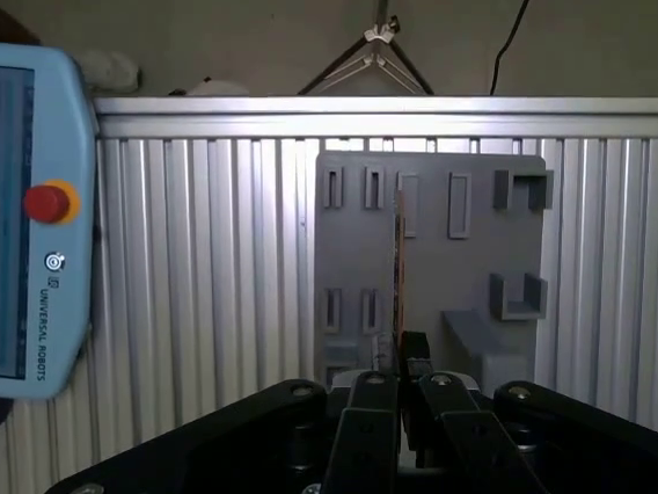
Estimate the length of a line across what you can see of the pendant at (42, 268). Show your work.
True size ≈ 29.0 cm
Edge pixels: (42, 48), (42, 398)
Size in pixels = 398 - 48 = 350 px
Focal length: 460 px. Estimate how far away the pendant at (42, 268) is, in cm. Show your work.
Distance from the camera = focal length · true size / size in pixels = 460 · 29.0 / 350 = 38.1 cm
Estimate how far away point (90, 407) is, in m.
0.427
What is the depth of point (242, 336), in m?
0.425
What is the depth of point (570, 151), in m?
0.419
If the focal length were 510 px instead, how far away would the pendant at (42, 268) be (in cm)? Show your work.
Distance from the camera = focal length · true size / size in pixels = 510 · 29.0 / 350 = 42.3 cm
